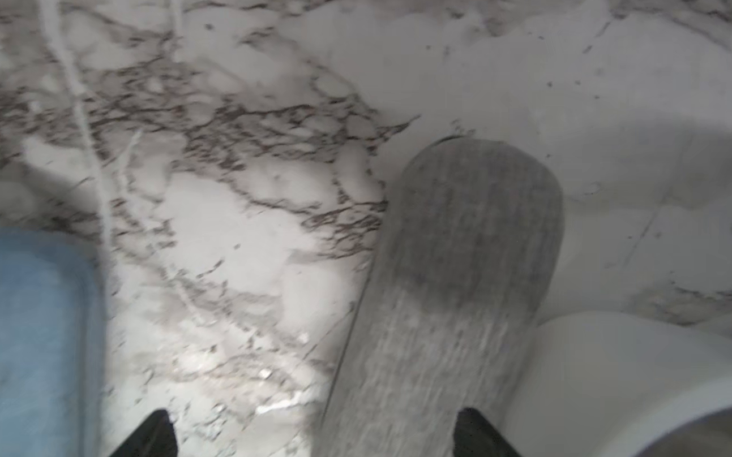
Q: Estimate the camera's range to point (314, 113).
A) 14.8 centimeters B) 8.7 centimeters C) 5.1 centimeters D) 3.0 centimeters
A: A
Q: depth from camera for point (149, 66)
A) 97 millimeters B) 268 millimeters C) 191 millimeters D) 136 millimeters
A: D
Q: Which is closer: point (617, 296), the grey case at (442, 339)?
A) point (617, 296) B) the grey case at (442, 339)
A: B
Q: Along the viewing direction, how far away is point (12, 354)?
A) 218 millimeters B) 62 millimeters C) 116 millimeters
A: C
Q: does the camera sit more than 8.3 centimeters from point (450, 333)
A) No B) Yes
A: B
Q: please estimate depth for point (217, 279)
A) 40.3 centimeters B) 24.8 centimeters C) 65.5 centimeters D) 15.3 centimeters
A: D
